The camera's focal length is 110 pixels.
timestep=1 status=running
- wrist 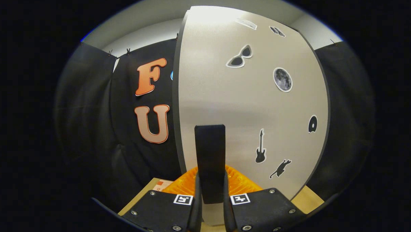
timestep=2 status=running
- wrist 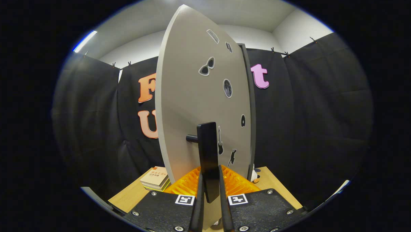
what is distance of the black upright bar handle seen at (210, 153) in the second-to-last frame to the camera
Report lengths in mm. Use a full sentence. The black upright bar handle seen at (210, 153) in the second-to-last frame is at a depth of 120 millimeters.
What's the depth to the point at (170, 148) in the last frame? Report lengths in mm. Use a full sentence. Judging by eye, the point at (170, 148) in the last frame is 117 millimeters from the camera.
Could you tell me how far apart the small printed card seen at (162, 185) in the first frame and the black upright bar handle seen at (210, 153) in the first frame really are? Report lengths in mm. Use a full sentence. distance from the small printed card seen at (162, 185) in the first frame to the black upright bar handle seen at (210, 153) in the first frame is roughly 577 millimeters
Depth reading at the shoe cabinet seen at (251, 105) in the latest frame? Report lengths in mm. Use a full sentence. The distance from the camera to the shoe cabinet seen at (251, 105) in the latest frame comes out to 373 millimeters.
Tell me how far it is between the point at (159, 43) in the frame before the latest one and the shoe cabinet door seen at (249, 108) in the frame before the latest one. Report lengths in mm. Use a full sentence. A straight line from the point at (159, 43) in the frame before the latest one to the shoe cabinet door seen at (249, 108) in the frame before the latest one would be 996 millimeters long.
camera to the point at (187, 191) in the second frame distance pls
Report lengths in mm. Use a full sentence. In camera coordinates, the point at (187, 191) in the second frame has a depth of 78 millimeters.
